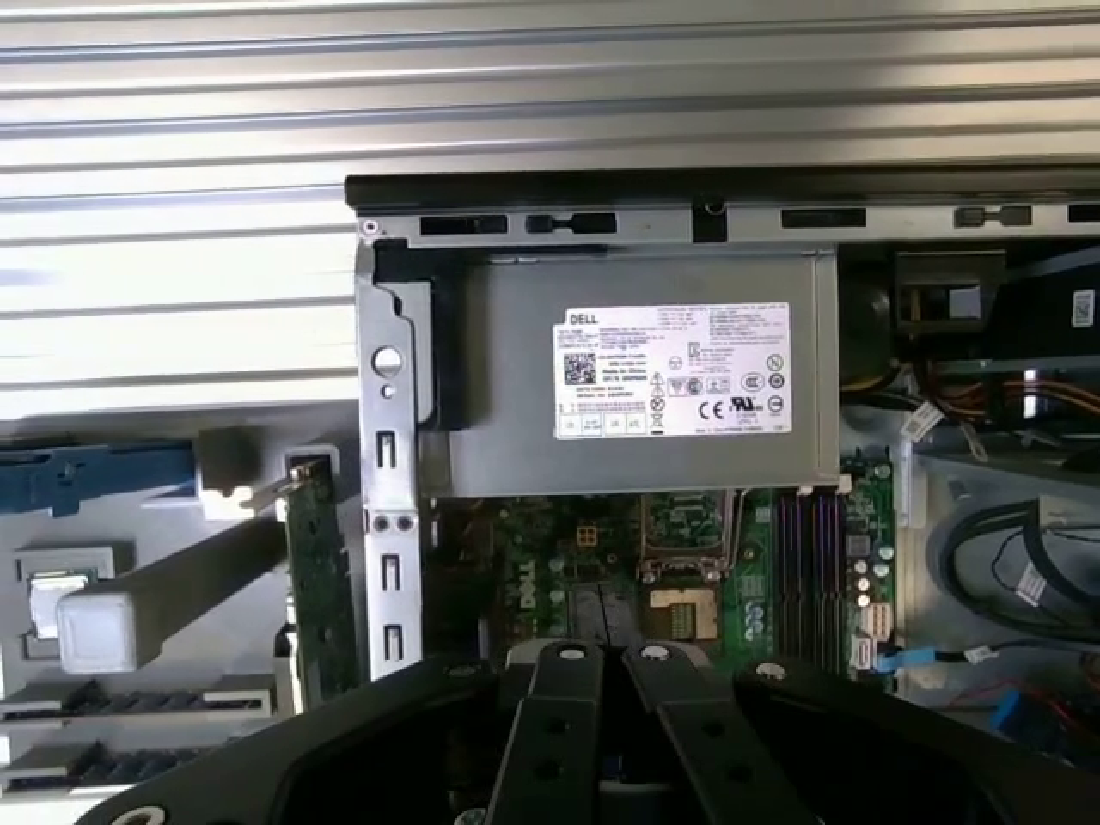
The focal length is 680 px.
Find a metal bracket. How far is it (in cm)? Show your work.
Pixel: (387, 342)
Endpoints: (361, 463), (416, 461)
Apparent span = sqrt((416 - 361)^2 + (463 - 461)^2) = 55 px
Actual span: about 1.7 cm
Depth = focal length * actual span / apparent span = 680 * 1.7 / 55 = 21.0 cm
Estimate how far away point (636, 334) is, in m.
0.22
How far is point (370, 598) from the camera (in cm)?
20.9
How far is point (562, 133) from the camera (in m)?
0.37
